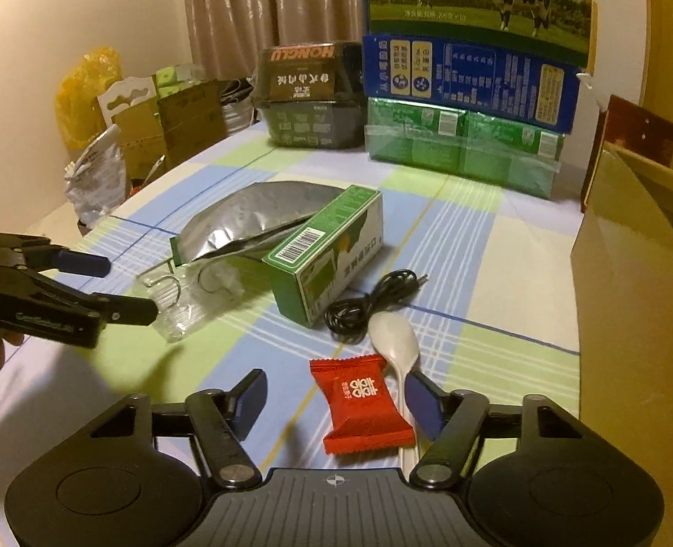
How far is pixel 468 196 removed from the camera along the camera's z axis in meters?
0.38

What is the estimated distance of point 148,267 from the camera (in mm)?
314

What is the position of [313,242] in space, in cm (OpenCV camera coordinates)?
(-1.5, -2.1, 22.8)

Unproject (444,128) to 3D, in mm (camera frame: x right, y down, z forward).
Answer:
(137, -187, 387)

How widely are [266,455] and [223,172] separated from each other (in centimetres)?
42.3

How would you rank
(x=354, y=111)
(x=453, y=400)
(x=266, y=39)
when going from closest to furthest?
(x=453, y=400), (x=354, y=111), (x=266, y=39)

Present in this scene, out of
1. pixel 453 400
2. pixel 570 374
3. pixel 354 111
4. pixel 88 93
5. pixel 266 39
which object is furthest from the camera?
pixel 266 39

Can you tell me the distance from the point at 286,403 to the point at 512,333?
16.9 centimetres

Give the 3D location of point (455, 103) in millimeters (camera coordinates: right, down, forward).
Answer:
(148, -216, 368)

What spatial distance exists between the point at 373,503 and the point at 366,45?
46.7 cm

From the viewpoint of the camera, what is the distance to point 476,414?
78 mm

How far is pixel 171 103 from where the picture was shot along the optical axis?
965 mm

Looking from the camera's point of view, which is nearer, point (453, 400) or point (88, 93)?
point (453, 400)

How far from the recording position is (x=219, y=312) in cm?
26.0

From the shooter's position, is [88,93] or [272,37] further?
[272,37]

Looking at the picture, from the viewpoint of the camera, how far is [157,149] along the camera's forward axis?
39.70 inches

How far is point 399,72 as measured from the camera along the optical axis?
37.4 cm

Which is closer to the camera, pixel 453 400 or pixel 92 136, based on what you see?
pixel 453 400

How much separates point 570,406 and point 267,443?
198 millimetres

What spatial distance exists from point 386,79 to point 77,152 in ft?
4.97

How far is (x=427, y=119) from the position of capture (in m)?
0.39

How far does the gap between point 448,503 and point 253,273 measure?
0.27m

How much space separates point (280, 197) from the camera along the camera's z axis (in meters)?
0.29
